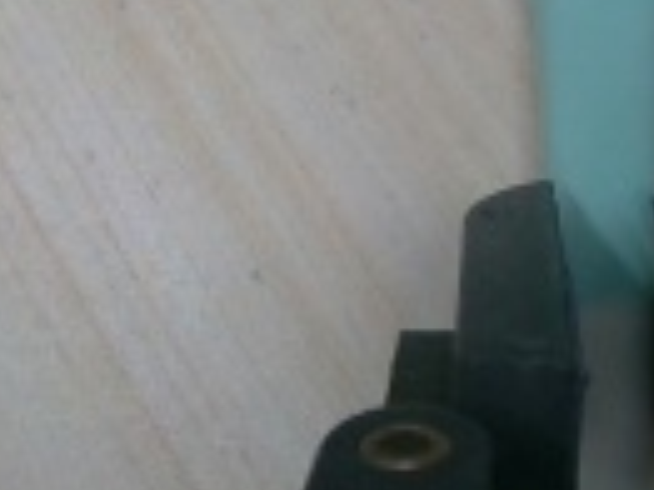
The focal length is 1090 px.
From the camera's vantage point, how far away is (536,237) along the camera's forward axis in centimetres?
8.5

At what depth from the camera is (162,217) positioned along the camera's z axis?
0.402ft

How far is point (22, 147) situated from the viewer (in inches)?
5.02

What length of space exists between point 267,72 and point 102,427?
4.2 centimetres

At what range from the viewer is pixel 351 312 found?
0.12 meters

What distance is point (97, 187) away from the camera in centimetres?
12.5

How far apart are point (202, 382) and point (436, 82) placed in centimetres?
4.1

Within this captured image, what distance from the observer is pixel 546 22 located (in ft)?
0.36

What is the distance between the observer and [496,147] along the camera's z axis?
0.12m

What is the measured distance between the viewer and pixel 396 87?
4.68 inches

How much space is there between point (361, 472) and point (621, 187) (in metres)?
0.04

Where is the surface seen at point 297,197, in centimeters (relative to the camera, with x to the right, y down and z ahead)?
(-0.3, -0.5, 11.9)

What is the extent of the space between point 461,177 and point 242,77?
0.089 feet

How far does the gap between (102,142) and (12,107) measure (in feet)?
0.04

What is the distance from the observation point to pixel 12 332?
124 millimetres

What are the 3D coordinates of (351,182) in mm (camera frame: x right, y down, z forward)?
(3, -7, 118)

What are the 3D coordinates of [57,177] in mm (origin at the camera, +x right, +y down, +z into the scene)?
(-29, -8, 126)

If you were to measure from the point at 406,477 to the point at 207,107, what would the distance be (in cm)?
6.6
